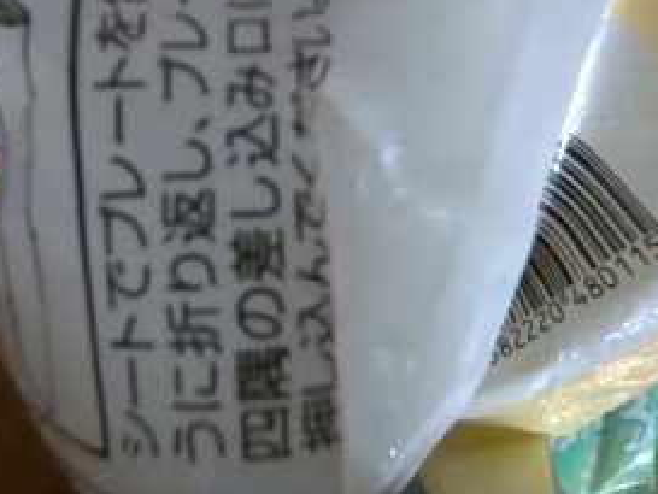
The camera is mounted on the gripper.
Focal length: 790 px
Report the depth value at the point at (18, 478).
[A] 21.7 cm
[B] 37.3 cm
[C] 7.4 cm
[D] 12.7 cm
Answer: [D]
What is the distance between the camera and the point at (138, 107)?
[A] 5.9 cm
[B] 4.0 cm
Answer: [A]
How far does the point at (220, 492) lie from the point of view of this shot?
[A] 6.2 cm
[B] 2.9 cm
[C] 4.2 cm
[D] 1.9 cm
Answer: [A]
Distance, the point at (220, 492) to the point at (138, 107)?
[A] 0.7 cm
[B] 0.3 cm
[C] 1.4 cm
[D] 3.1 cm
Answer: [D]
Give the depth of the point at (114, 22) relative to the camera.
[A] 10.2 cm
[B] 5.9 cm
Answer: [B]
What's the camera depth reading for the point at (222, 256)?
[A] 6.0 cm
[B] 2.8 cm
[C] 4.1 cm
Answer: [A]
